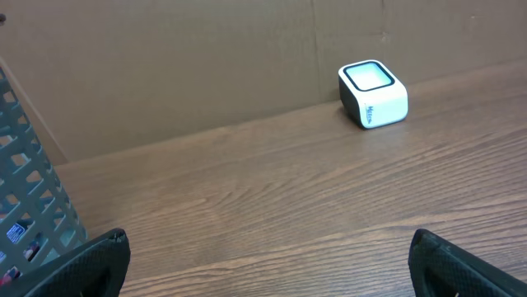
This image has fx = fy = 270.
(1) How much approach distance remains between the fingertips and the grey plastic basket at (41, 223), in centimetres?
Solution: Something like 11.6 centimetres.
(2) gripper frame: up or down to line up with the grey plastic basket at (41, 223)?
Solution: It's down in the gripper's frame.
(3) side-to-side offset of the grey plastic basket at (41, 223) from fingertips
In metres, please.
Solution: It's 0.204 metres left.
